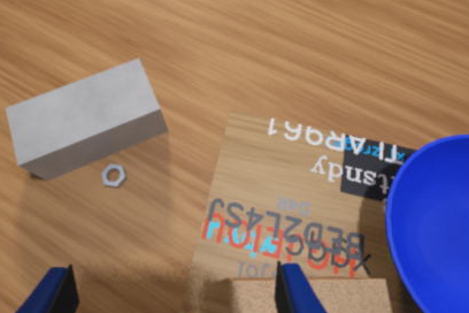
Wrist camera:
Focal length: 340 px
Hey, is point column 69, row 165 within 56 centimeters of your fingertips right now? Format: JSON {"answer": true}
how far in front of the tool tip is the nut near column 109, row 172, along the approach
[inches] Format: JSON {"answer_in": 7.6}
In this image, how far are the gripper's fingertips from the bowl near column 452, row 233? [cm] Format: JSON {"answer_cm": 28.2}
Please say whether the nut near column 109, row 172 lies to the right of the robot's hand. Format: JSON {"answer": false}
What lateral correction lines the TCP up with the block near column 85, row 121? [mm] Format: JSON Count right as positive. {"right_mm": -90}
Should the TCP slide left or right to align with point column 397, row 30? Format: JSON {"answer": "right"}
